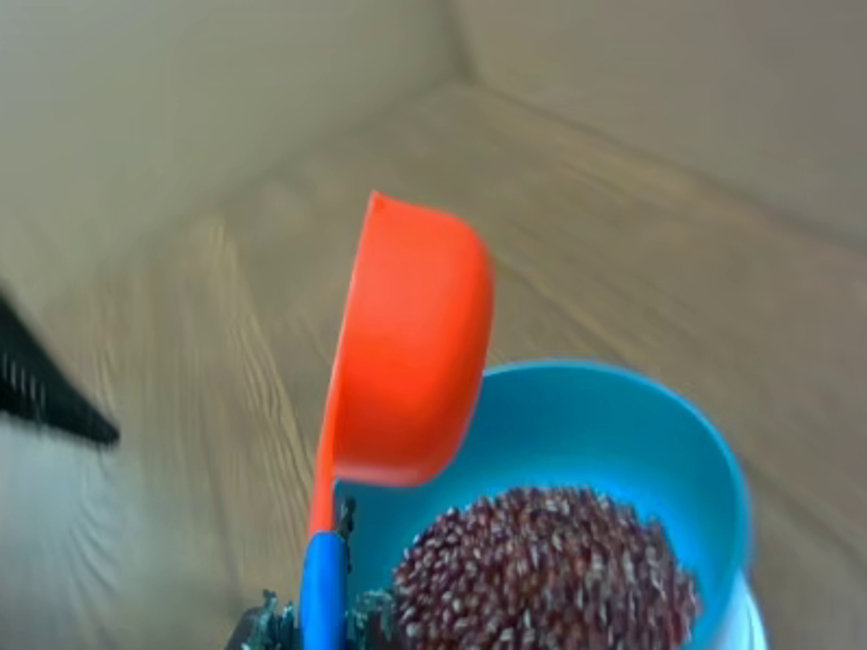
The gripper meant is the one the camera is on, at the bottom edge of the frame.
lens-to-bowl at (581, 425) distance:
32.0 cm
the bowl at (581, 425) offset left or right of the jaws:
right 10.7 cm
